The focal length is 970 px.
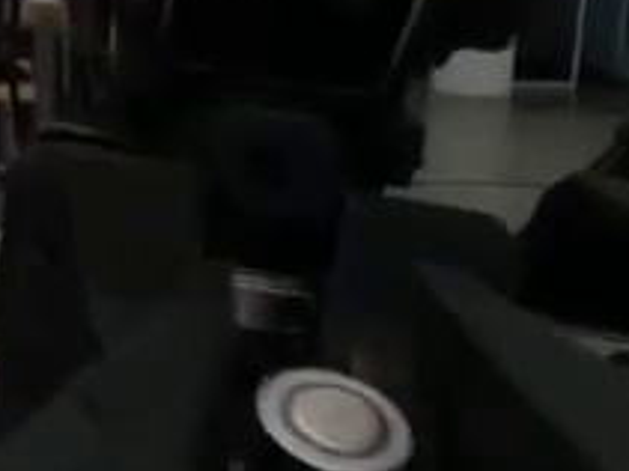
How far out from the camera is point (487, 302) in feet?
0.315

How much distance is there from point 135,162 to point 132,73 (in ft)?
0.109

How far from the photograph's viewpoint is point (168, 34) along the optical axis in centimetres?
17.3

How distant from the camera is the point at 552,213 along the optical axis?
17.8cm

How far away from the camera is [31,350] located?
147 mm

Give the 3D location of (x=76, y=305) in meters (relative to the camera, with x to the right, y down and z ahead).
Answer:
(-0.036, 0.010, 0.142)

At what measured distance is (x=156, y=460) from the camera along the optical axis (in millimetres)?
66

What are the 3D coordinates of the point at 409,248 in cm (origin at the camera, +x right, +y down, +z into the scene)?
(1.5, 0.2, 15.8)

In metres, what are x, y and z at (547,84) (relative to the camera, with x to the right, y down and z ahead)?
(1.304, -0.863, 5.552)

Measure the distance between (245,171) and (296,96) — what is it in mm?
25

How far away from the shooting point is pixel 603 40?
5.424 m

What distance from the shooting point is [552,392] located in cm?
7.6

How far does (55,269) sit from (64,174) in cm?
1.5

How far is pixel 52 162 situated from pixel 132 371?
0.076 metres

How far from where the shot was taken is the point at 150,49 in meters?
0.178

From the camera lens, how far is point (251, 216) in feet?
0.534
